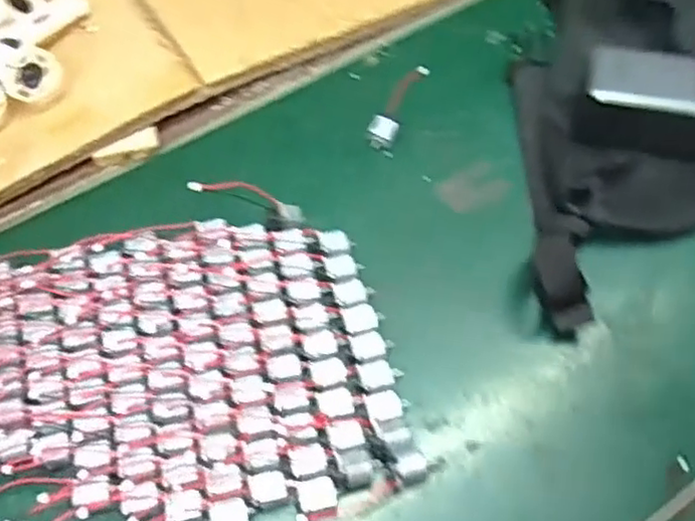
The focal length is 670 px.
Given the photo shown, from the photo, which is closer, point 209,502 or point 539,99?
point 209,502

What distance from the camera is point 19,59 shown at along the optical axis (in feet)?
1.653

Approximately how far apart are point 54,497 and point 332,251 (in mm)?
219

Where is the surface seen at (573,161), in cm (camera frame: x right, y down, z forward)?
(16.6, -7.3, 49.3)

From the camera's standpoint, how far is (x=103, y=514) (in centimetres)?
36.8

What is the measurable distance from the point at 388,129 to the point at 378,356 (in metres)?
0.184

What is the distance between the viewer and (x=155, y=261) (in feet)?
1.473

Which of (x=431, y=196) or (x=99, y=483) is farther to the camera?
(x=431, y=196)

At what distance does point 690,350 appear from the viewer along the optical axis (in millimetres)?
434

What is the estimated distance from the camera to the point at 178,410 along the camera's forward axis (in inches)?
15.73

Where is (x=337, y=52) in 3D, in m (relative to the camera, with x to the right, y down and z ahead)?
(-0.008, -0.172, 0.558)

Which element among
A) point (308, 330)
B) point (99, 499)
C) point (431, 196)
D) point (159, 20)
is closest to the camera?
point (99, 499)

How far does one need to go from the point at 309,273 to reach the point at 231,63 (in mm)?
188

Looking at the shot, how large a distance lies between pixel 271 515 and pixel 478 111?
13.21 inches

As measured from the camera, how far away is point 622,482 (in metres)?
0.391

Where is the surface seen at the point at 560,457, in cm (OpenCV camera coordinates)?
(12.7, 11.7, 40.2)

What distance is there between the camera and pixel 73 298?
438mm

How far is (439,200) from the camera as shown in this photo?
1.619 feet

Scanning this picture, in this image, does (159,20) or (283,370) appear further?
(159,20)

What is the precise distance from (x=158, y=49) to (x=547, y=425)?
15.58 inches

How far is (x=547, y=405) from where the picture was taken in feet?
1.364

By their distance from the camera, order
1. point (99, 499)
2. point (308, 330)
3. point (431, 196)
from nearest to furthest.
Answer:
point (99, 499), point (308, 330), point (431, 196)

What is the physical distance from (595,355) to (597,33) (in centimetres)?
26.6
